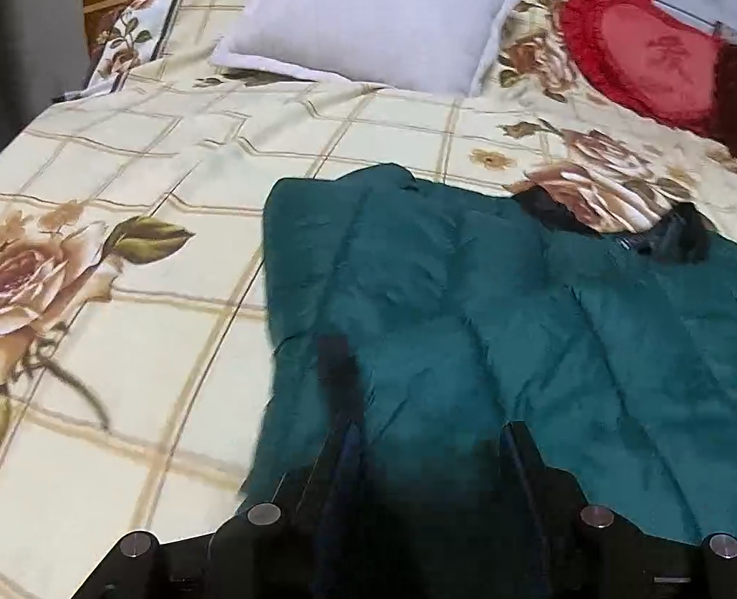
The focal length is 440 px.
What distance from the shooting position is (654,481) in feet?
0.370

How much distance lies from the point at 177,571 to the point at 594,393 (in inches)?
5.49

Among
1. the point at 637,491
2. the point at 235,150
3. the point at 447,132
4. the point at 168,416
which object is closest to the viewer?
the point at 637,491

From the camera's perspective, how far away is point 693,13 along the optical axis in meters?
0.688

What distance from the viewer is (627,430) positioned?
0.422ft

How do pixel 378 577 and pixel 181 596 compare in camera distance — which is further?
pixel 378 577

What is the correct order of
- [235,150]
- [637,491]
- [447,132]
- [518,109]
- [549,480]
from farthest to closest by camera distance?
[518,109] > [447,132] > [235,150] > [637,491] > [549,480]

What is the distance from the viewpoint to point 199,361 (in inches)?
9.06

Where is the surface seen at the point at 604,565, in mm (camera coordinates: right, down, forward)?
(38, 44, 55)

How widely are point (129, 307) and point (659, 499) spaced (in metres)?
0.295

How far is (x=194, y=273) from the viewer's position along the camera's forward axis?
280mm

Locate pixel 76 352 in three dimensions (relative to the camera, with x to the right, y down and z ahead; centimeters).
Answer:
(-18.2, 2.9, 22.9)

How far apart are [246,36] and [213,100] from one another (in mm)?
147

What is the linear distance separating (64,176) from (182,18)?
0.460m

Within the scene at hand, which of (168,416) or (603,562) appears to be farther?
(168,416)

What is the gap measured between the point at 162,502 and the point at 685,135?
0.989 metres

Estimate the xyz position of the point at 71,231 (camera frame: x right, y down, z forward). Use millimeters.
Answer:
(-257, -62, 315)

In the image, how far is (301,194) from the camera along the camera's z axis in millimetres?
224

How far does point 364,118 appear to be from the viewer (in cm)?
46.4

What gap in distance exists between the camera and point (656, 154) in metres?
0.488

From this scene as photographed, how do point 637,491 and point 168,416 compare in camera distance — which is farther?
point 168,416

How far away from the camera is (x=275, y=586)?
0.206 feet

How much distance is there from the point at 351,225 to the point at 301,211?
1.15 inches
